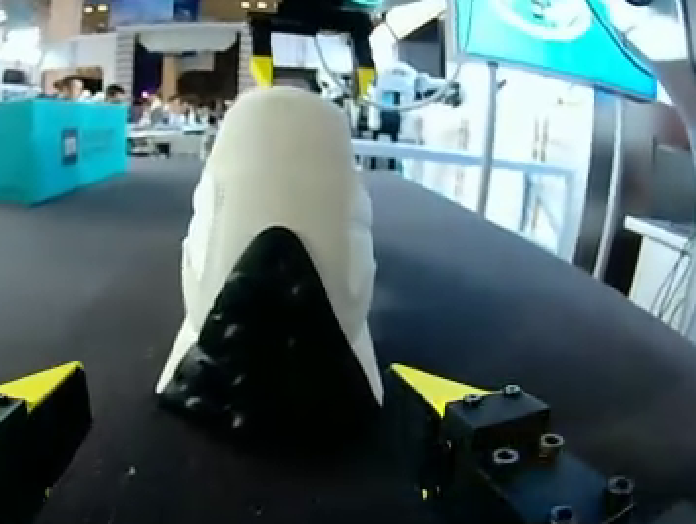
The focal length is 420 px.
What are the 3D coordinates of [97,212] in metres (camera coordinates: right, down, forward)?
(-0.292, -0.054, 0.420)

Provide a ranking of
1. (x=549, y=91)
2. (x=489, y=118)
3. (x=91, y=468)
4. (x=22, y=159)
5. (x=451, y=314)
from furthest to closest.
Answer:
(x=549, y=91) → (x=489, y=118) → (x=22, y=159) → (x=451, y=314) → (x=91, y=468)

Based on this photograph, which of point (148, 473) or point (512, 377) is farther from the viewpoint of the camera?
point (512, 377)

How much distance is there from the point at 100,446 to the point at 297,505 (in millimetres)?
73

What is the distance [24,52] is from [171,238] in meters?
7.479

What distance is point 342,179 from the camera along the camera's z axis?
0.132 metres

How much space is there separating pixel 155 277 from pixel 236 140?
0.189m

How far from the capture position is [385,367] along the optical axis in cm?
21.1

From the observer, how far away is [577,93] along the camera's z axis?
2901mm

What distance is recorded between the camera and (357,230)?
0.465 ft

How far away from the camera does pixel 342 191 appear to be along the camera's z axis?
132mm

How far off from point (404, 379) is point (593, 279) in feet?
1.250

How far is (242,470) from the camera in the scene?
13.1 centimetres

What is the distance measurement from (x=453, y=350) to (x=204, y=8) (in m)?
7.261

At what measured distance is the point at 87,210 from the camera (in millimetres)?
421

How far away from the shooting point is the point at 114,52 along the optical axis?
16.602 feet

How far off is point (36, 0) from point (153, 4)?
2.224m

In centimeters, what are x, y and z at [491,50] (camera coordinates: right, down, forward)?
(60.3, -77.6, 139.9)

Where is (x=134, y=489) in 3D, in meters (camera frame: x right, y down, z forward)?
(-0.064, 0.078, 0.109)

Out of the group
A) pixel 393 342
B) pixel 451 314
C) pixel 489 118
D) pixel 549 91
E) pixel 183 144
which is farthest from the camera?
pixel 549 91

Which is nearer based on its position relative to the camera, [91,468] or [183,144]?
[91,468]

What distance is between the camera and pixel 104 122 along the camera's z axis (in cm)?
60.7

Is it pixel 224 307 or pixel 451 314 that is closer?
pixel 224 307
